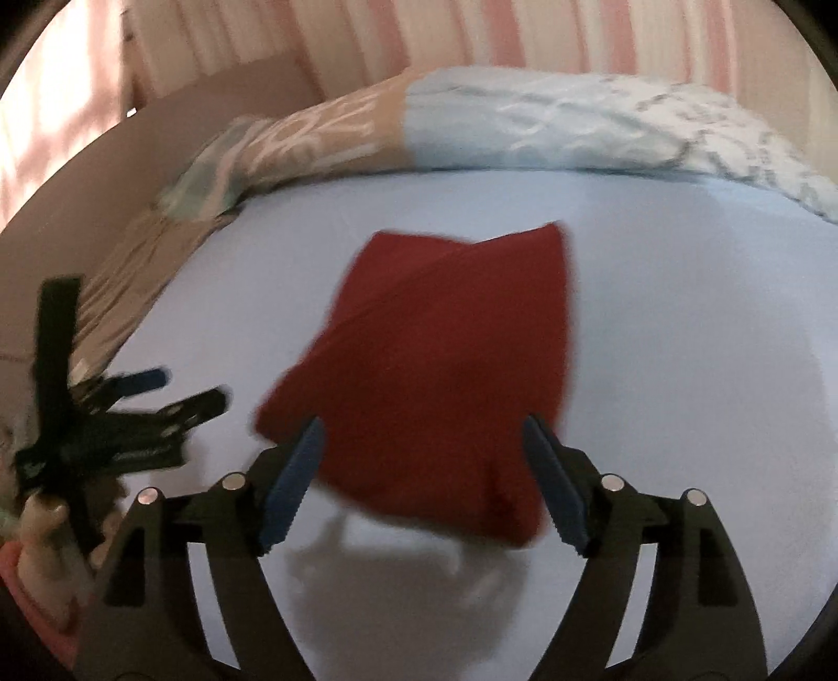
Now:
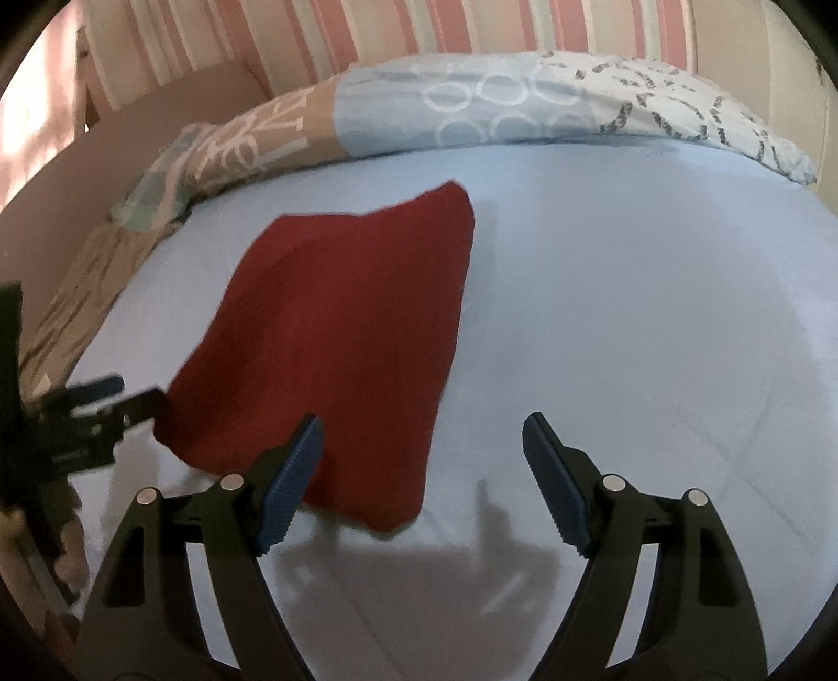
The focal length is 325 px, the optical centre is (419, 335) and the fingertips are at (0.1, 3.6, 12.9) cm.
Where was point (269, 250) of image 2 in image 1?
[375, 266]
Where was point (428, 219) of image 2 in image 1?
[536, 256]
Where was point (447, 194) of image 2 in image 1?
[551, 235]
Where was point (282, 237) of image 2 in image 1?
[384, 254]
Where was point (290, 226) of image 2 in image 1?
[392, 243]
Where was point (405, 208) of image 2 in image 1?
[513, 246]
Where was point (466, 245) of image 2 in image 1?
[570, 285]
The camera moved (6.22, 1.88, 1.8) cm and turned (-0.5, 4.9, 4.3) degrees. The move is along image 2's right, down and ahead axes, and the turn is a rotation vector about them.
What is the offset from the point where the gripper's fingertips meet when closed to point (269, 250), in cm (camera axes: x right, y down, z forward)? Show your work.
Same point in image 1: (375, 266)
Lens distortion: too large to triangulate
Estimated depth: about 25.8 cm
Right of the camera: about -13.2 cm
Down from the camera: about -7.5 cm
From the fingertips = (right, down, depth) - fingertips = (-13.2, -7.5, 25.8) - (0.1, 3.6, 12.9) = (-13.3, -11.1, 12.9) cm
Is that point where the fingertips would close? no
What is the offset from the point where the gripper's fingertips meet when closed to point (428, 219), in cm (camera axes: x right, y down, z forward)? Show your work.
Same point in image 1: (536, 256)
Lens distortion: too large to triangulate
Estimated depth: about 24.4 cm
Right of the camera: about 0.8 cm
Down from the camera: about -9.1 cm
From the fingertips = (right, down, depth) - fingertips = (0.8, -9.1, 24.4) - (0.1, 3.6, 12.9) = (0.7, -12.7, 11.5) cm
Is that point where the fingertips would close? no
